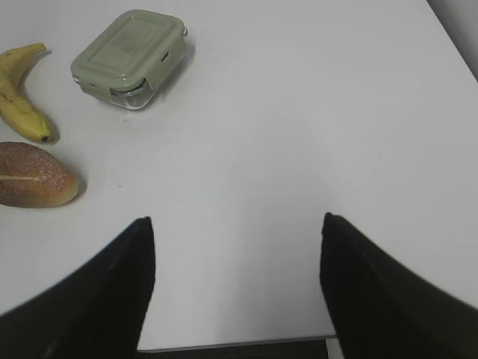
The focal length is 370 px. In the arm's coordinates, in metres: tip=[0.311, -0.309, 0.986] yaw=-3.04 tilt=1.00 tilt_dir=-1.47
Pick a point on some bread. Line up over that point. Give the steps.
Bread: pixel (35, 179)
Where the gripper would land: (233, 340)
Gap right in the picture: about -0.191 m
Gap up in the picture: about 0.142 m
Picture right, in the arm's axes = (cos(yaw), sin(yaw)) = (cos(-3.04), sin(-3.04)) = (-0.995, -0.101)
Picture up, in the arm's axes = (-sin(yaw), cos(yaw)) = (0.101, -0.995)
Move = gap right * picture right + gap up * picture up = -0.191 * (-0.995, -0.101) + 0.142 * (0.101, -0.995) = (0.204, -0.122) m
New position = tip + move = (0.311, -0.309) + (0.204, -0.122) = (0.515, -0.431) m
Distance to move = sqrt(0.204^2 + (-0.122)^2) = 0.238 m
Lined up already (within 0.02 m)? 0.238 >= 0.02, so no
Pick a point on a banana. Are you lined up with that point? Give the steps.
Banana: pixel (19, 112)
Where the gripper would land: (233, 340)
Gap right in the picture: about -0.252 m
Gap up in the picture: about 0.251 m
Picture right, in the arm's axes = (cos(yaw), sin(yaw)) = (cos(-3.04), sin(-3.04)) = (-0.995, -0.101)
Picture up, in the arm's axes = (-sin(yaw), cos(yaw)) = (0.101, -0.995)
Move = gap right * picture right + gap up * picture up = -0.252 * (-0.995, -0.101) + 0.251 * (0.101, -0.995) = (0.276, -0.224) m
New position = tip + move = (0.311, -0.309) + (0.276, -0.224) = (0.587, -0.533) m
Distance to move = sqrt(0.276^2 + (-0.224)^2) = 0.355 m
Lined up (within 0.02 m)? 0.355 >= 0.02, so no
